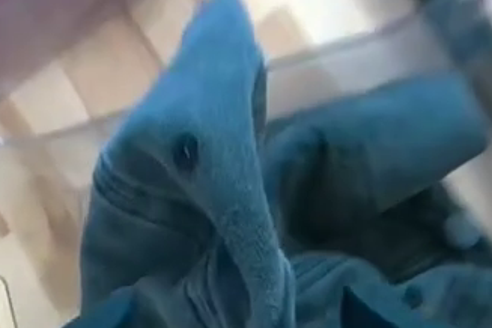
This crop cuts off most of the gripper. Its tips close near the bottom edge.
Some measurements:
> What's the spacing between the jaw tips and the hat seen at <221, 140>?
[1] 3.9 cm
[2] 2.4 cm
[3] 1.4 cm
1
